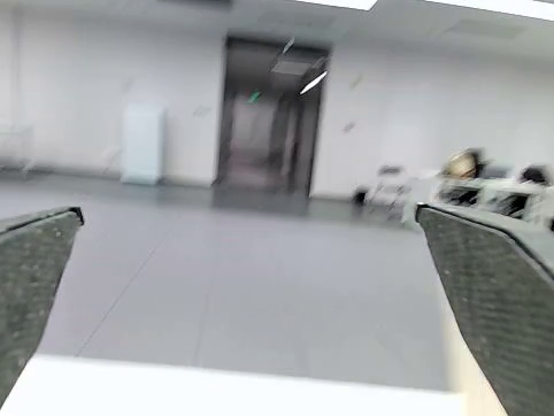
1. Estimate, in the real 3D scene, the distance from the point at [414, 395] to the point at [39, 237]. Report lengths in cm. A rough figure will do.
about 52 centimeters
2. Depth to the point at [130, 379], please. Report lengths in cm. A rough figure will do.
about 43 centimeters
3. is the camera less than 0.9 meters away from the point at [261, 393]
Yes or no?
yes
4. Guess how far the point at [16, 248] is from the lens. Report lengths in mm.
about 69 millimeters
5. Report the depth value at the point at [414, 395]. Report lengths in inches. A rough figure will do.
about 18 inches
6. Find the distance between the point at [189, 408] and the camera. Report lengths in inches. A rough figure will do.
about 16 inches
